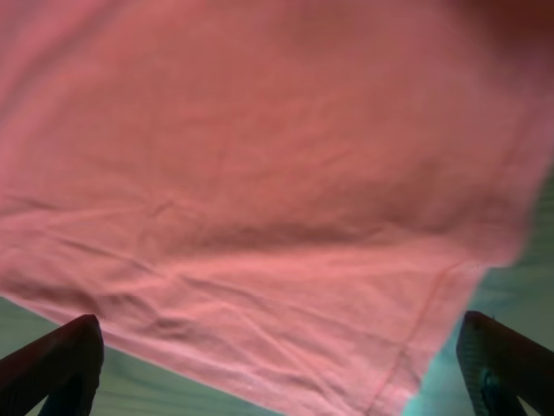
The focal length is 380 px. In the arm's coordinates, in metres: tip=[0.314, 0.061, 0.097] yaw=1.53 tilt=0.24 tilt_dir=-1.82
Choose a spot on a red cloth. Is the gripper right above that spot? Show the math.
Red cloth: pixel (236, 173)
Spot straight below the gripper: (327, 197)
Error right in the image: about -0.049 m
Error up in the image: about 0.009 m
Image right, in the arm's axes = (cos(yaw), sin(yaw)) = (cos(1.53), sin(1.53)) = (0.041, 0.999)
Image up, in the arm's axes = (-sin(yaw), cos(yaw)) = (-0.999, 0.041)
Move = error right * image right + error up * image up = -0.049 * (0.041, 0.999) + 0.009 * (-0.999, 0.041) = (-0.011, -0.049) m
New position = tip + move = (0.314, 0.061) + (-0.011, -0.049) = (0.303, 0.012) m
Distance to move = sqrt((-0.011)^2 + (-0.049)^2) = 0.050 m
Lined up (within 0.02 m)? 0.050 >= 0.02, so no
